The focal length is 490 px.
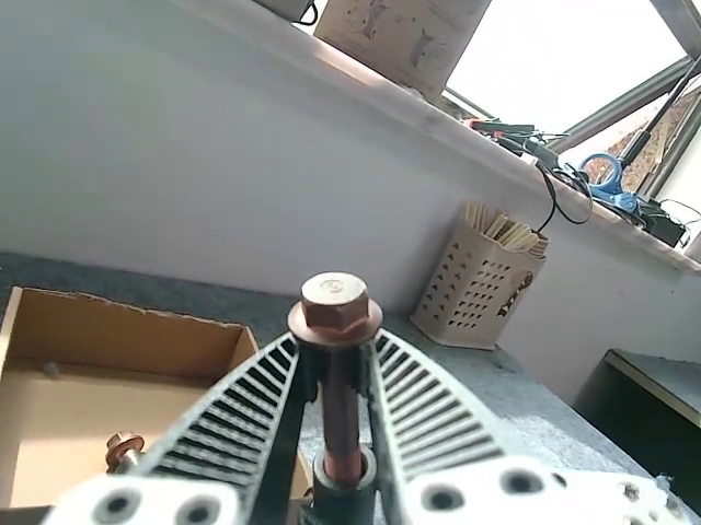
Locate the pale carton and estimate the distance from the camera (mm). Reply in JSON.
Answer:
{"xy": [397, 34], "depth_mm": 498}

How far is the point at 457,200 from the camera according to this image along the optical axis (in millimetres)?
632

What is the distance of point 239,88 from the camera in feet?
1.442

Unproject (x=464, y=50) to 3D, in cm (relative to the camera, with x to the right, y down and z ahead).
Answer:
(12.2, -22.4, 52.7)

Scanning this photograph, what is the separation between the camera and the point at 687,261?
0.848 meters

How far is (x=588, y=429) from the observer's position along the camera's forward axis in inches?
24.73

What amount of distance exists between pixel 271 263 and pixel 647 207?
1.921 ft

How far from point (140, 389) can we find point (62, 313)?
70mm

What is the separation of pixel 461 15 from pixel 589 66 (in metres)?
0.482

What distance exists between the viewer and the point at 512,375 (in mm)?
674

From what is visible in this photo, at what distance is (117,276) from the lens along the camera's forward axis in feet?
1.507

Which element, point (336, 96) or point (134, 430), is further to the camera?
point (336, 96)

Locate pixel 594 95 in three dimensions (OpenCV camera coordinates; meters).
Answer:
(0.444, -0.302, 0.903)

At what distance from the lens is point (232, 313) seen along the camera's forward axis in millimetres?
493

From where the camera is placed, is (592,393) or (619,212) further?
(592,393)

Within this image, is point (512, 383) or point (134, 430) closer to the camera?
point (134, 430)

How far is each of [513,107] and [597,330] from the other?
1.450 feet

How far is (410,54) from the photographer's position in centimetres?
51.2
